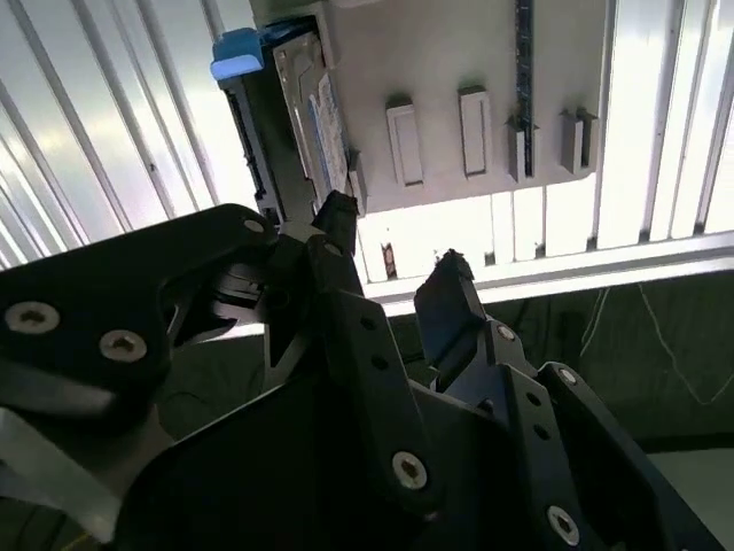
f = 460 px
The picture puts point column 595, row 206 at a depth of 34 cm.
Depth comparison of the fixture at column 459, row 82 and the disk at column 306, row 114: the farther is the fixture.
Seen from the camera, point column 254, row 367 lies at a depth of 152 cm.
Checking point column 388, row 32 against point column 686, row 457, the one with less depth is point column 388, row 32.
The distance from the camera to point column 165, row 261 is 8 cm.
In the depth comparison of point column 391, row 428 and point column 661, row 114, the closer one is point column 391, row 428.
